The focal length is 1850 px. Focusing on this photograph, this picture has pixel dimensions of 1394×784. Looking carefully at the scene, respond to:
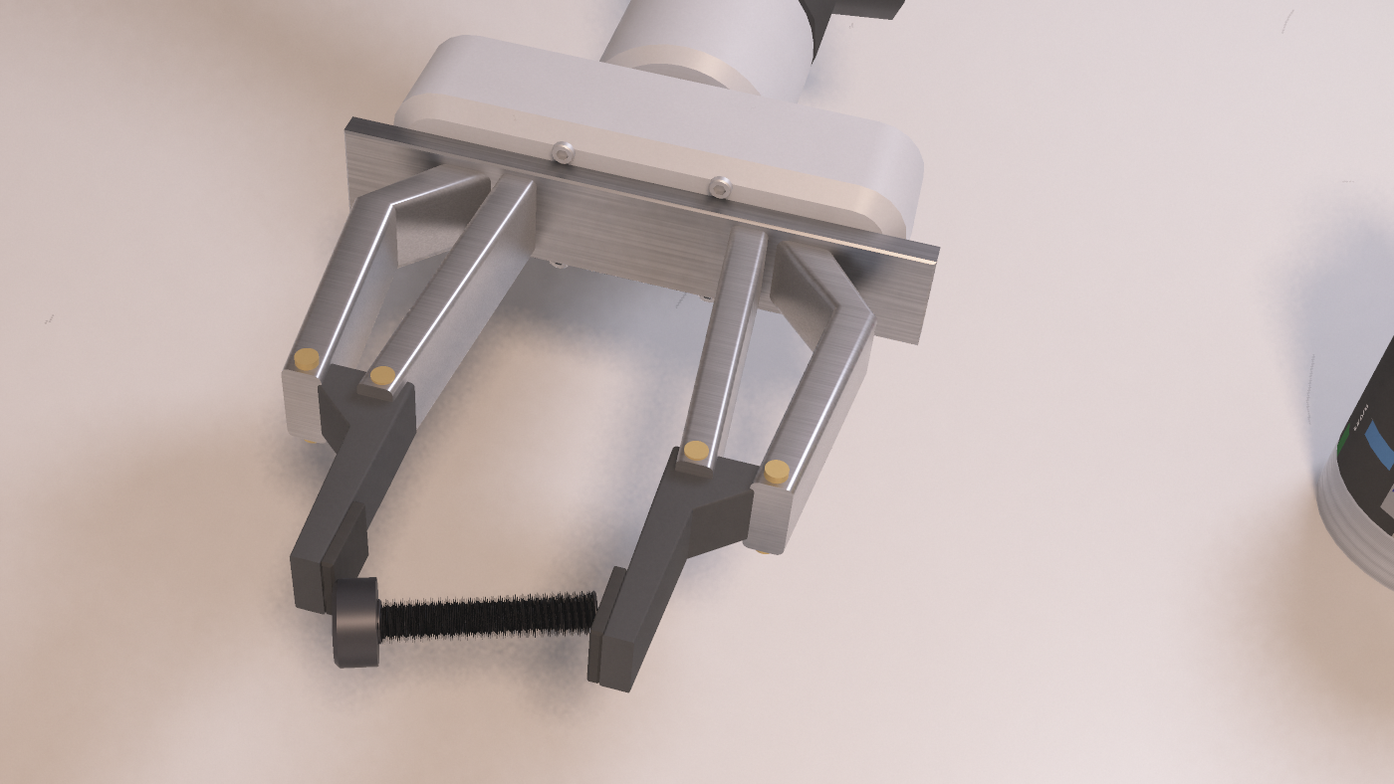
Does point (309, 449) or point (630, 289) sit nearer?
point (309, 449)

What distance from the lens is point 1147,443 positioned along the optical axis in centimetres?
50.0

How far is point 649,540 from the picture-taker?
322 millimetres

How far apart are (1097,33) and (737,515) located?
377mm

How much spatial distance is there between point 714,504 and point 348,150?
4.84 inches

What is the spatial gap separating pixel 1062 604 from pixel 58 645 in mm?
234

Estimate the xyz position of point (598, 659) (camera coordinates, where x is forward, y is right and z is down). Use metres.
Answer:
(0.312, -0.017, 0.045)

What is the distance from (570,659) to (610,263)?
0.300ft

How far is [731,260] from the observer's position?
0.37m

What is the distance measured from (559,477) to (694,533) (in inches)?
5.12

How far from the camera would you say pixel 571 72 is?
15.69 inches

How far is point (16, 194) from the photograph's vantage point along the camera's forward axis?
1.666ft

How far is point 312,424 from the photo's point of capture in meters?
0.35

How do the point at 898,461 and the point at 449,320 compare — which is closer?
the point at 449,320

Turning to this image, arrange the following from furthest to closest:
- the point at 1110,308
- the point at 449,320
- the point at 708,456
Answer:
1. the point at 1110,308
2. the point at 449,320
3. the point at 708,456

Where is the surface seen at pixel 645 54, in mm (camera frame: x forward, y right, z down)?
(405, -11, -74)

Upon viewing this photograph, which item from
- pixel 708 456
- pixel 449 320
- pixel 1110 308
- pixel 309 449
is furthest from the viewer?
pixel 1110 308

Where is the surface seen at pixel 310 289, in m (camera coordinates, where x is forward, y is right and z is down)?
(0.497, -0.104, -0.028)

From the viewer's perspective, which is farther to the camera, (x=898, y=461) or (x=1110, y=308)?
(x=1110, y=308)

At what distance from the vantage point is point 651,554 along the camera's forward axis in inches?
12.61

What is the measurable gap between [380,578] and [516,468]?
4.9 centimetres

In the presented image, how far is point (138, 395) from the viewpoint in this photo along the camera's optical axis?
45.9 centimetres

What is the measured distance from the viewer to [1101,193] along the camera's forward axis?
0.58 meters
